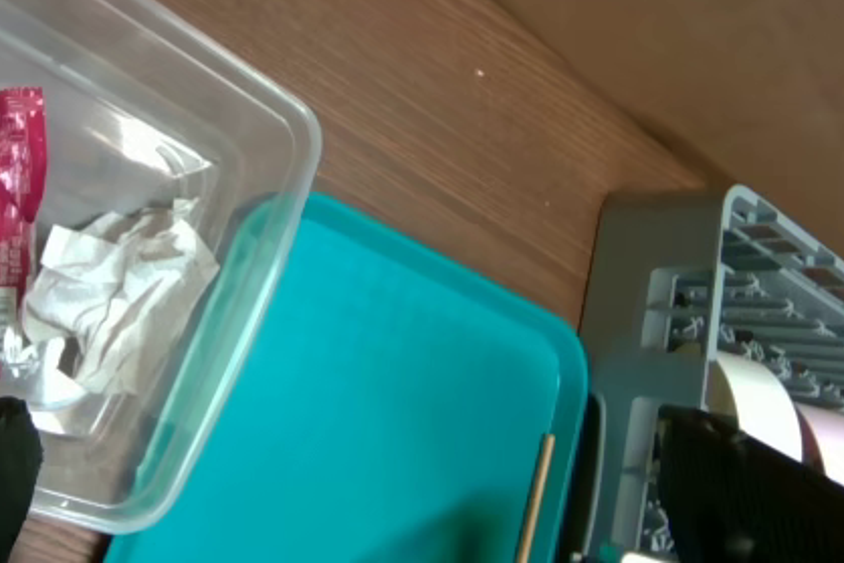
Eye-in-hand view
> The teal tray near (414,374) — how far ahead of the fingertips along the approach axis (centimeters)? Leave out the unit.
26.6
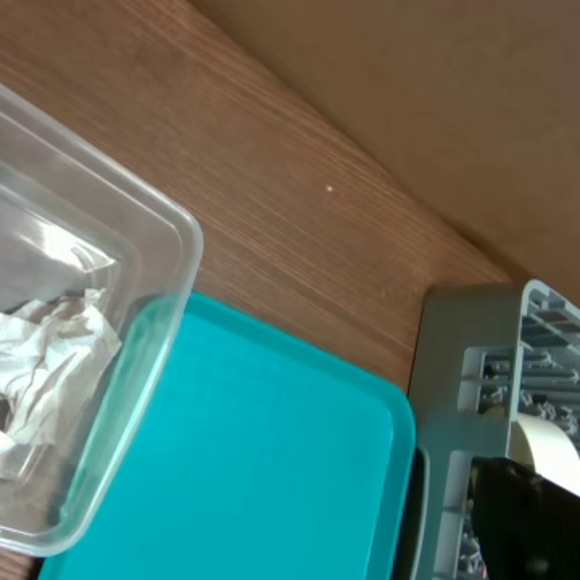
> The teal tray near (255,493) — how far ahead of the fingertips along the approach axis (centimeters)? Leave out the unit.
22.9
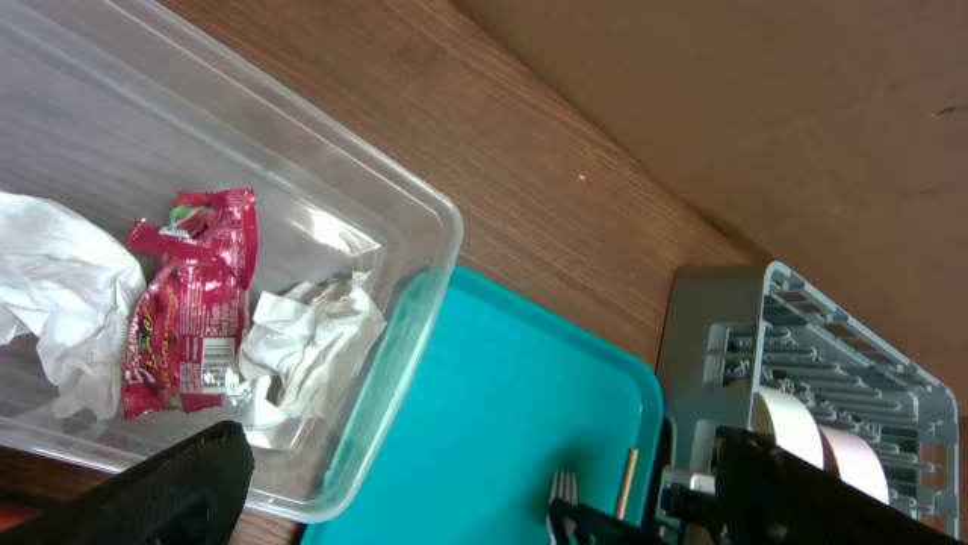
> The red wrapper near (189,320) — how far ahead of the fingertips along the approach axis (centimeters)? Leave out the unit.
17.3
